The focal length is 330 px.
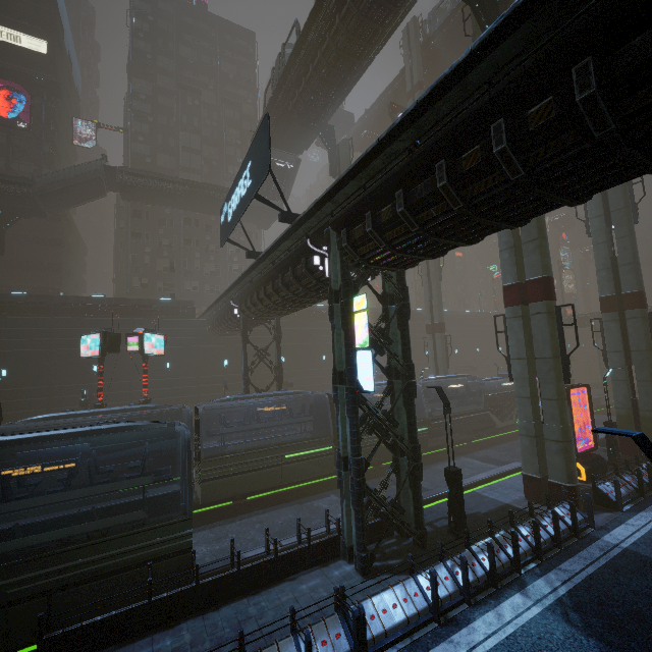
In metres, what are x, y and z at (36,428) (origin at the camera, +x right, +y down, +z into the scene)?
(-24.30, 8.58, 27.33)

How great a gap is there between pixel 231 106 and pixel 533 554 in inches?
2375

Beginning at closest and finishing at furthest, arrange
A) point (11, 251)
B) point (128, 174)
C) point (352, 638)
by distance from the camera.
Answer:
point (352, 638)
point (128, 174)
point (11, 251)

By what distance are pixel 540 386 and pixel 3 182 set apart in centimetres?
4336

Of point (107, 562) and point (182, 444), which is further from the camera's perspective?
point (182, 444)

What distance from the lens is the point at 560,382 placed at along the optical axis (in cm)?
1422

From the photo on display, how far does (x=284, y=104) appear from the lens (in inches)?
1121

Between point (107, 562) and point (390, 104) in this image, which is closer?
point (107, 562)

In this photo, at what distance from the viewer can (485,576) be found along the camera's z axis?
9.84 metres

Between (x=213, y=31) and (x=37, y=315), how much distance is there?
51156 mm

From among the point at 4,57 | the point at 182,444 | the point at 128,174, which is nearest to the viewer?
the point at 182,444

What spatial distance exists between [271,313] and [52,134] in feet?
138

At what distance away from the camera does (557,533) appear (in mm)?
11422

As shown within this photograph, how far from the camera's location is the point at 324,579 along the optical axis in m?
10.5

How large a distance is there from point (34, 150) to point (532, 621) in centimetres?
5794

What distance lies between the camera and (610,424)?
19.0 m

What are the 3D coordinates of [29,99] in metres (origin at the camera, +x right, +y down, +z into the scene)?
(-33.70, -25.73, 37.00)

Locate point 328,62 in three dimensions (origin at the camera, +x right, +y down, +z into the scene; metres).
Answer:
(0.18, -18.82, 23.30)

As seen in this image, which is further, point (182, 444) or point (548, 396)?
point (548, 396)

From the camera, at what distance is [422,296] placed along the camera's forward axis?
63.9 m

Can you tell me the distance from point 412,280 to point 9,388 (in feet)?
193

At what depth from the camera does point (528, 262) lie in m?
15.2

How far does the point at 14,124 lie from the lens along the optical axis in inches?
1422
